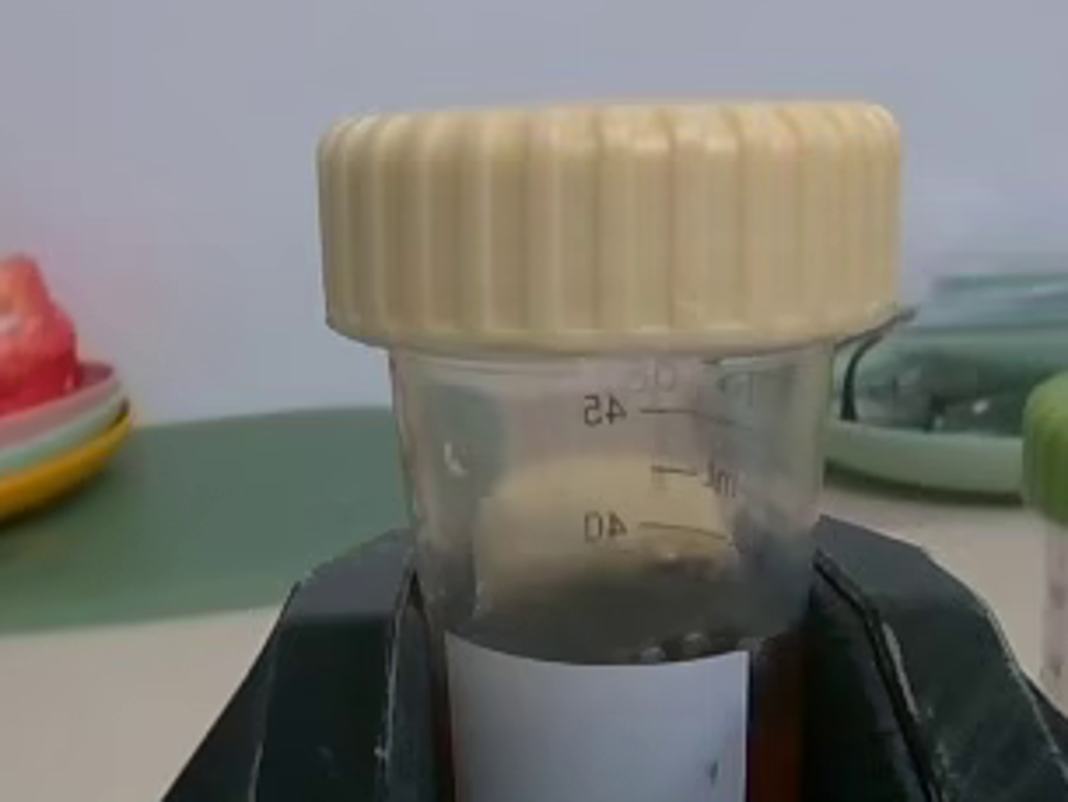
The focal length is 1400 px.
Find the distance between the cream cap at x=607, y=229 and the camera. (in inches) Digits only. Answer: 2.7
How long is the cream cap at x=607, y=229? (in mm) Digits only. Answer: 31
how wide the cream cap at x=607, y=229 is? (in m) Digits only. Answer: 0.012
